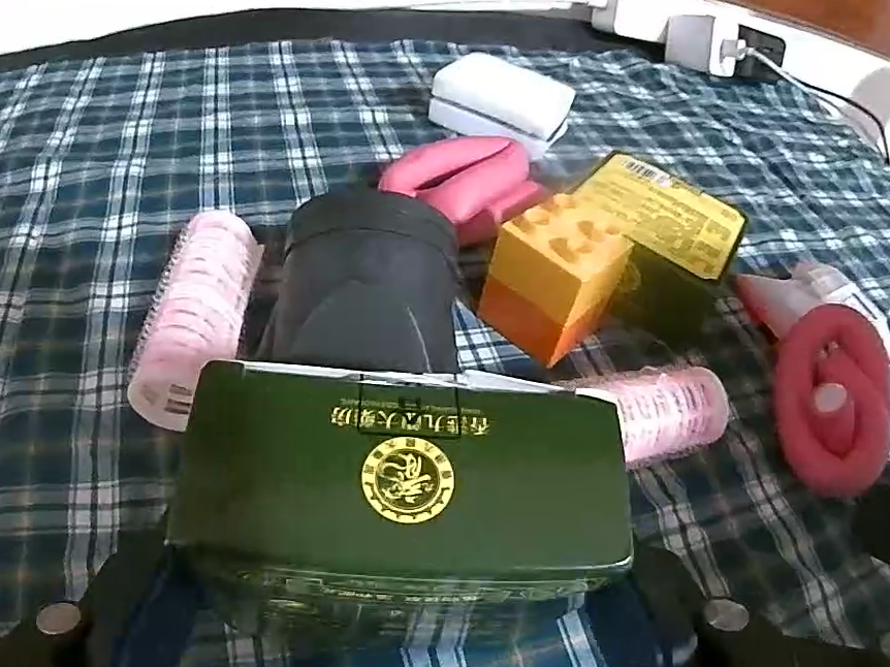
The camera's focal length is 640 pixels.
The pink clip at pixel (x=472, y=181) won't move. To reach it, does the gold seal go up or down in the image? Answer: up
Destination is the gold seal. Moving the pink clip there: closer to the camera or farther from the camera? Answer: closer
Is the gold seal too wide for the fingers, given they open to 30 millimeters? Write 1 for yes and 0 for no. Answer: 0
